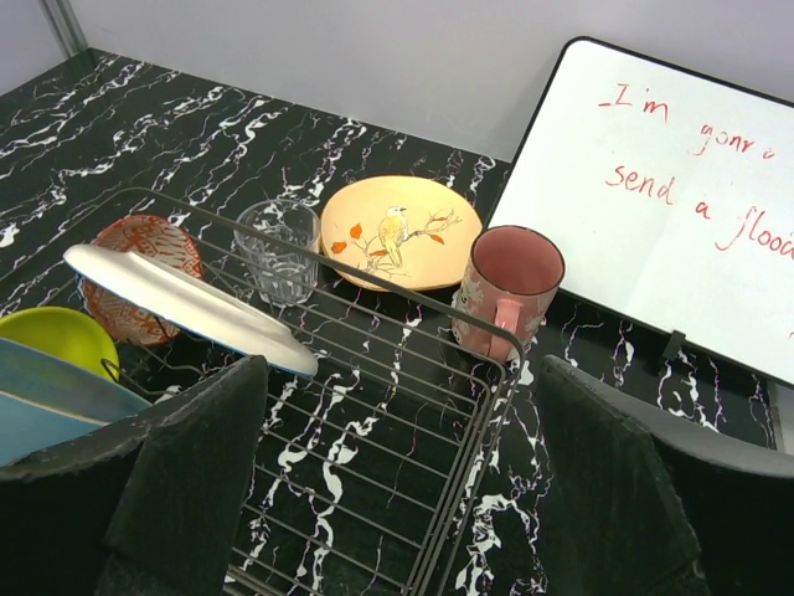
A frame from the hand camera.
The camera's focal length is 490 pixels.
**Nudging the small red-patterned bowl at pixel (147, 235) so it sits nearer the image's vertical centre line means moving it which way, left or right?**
right

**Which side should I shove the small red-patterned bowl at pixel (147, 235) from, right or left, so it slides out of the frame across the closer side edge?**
right

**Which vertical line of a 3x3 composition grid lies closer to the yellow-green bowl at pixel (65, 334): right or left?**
left

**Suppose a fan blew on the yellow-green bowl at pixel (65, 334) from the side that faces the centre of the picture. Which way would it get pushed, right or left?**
left

